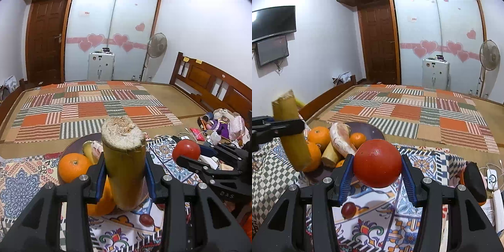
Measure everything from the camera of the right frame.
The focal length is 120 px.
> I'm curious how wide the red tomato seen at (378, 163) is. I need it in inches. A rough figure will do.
2in
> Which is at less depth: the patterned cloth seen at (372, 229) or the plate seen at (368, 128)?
The patterned cloth
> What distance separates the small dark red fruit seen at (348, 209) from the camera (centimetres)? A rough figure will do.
15cm
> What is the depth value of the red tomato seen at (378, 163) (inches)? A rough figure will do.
4in
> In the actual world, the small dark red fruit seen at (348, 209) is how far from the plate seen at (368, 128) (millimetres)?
197mm
